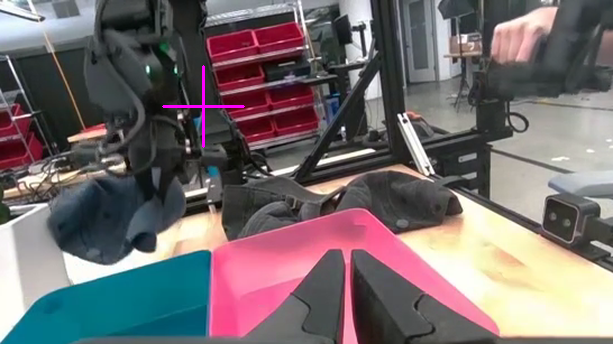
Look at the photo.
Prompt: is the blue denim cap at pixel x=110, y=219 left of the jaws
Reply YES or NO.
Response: YES

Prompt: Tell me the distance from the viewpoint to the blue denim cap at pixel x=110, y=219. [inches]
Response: 18.1 inches

